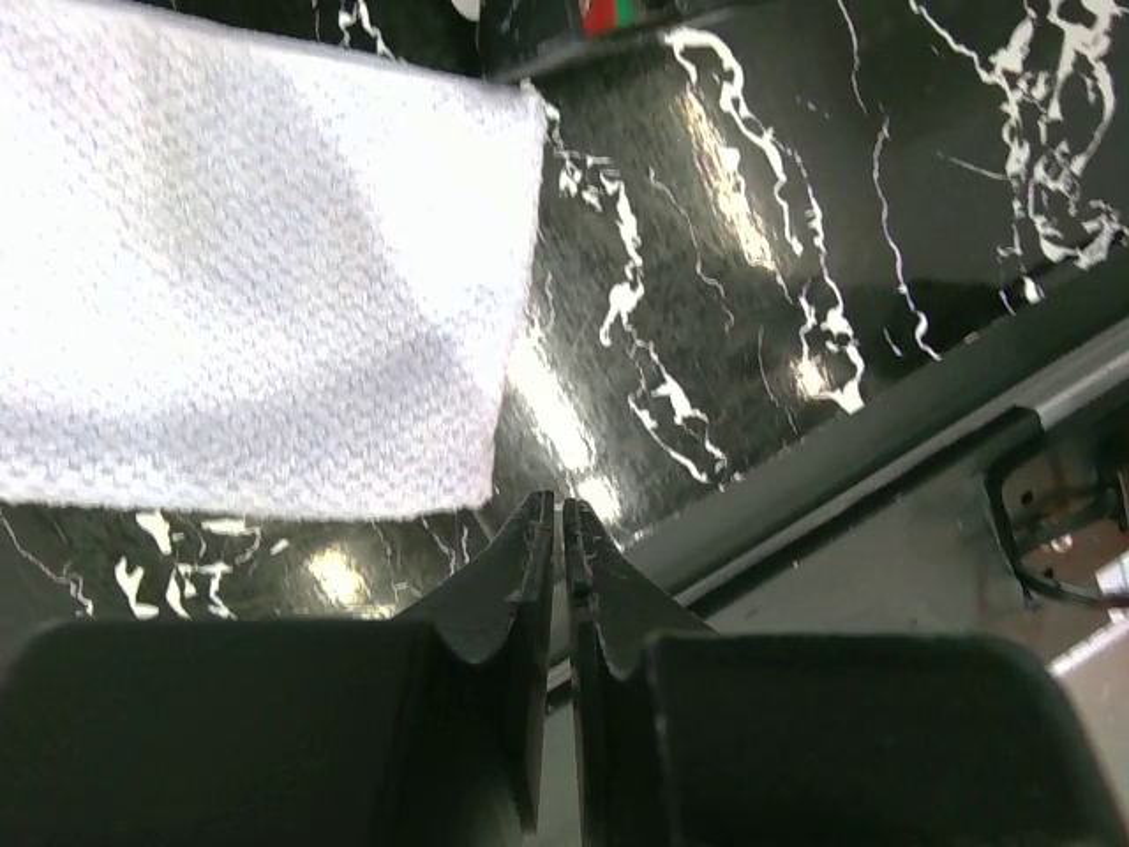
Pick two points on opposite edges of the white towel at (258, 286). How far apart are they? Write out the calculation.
Actual size ≈ 12.9 cm
Edge pixels: (246, 512), (273, 38)
Apparent size = sqrt((273 - 246)^2 + (512 - 38)^2) = 475 px
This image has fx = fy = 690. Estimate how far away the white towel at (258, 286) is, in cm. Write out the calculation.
Depth = focal length * actual size / apparent size = 690 * 12.9 / 475 = 18.7 cm
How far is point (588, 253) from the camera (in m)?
0.22
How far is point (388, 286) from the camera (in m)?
0.20
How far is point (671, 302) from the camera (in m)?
0.23
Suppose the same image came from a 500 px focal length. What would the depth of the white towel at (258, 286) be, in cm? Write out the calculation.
Depth = focal length * actual size / apparent size = 500 * 12.9 / 475 = 13.6 cm
